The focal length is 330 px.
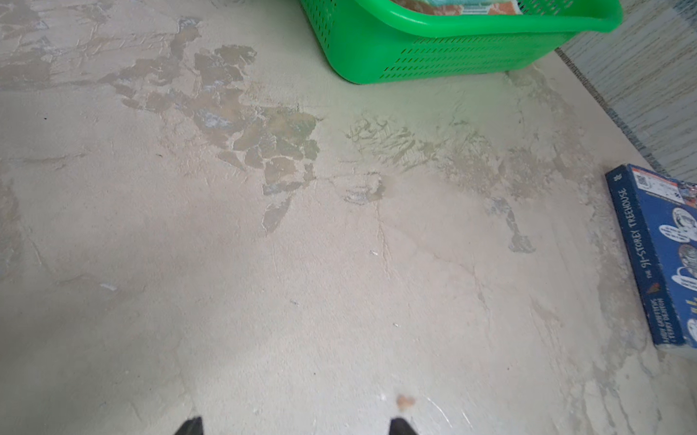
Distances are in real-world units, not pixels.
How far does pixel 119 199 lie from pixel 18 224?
56 millimetres

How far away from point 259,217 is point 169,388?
0.117 m

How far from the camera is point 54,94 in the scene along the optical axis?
0.202 metres

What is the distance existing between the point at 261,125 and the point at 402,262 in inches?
6.28

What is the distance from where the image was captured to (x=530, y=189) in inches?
15.35

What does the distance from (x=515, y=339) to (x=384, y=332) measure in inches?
4.91

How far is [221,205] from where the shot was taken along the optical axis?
22.8 centimetres

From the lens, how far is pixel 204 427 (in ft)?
0.578

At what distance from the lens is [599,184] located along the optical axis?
1.479ft

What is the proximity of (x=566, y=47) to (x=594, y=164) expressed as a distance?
0.234m

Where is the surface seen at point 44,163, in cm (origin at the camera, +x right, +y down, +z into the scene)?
(-19.9, -3.3, 18.5)

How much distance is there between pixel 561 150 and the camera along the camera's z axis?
0.447 meters

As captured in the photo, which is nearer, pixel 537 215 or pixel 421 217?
pixel 421 217

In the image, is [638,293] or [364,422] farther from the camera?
[638,293]

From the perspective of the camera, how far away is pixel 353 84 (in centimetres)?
33.6

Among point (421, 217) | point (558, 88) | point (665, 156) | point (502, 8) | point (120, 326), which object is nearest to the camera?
point (120, 326)

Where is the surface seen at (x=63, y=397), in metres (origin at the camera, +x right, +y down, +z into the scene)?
(-0.150, 0.090, 0.151)

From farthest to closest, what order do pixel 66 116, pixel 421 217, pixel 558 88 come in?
1. pixel 558 88
2. pixel 421 217
3. pixel 66 116

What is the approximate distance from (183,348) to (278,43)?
0.268 m

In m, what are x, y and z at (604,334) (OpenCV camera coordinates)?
(0.235, 0.103, 0.350)

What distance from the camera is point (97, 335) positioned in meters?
0.167

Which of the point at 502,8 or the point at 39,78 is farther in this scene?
the point at 502,8

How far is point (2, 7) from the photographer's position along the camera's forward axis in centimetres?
20.8
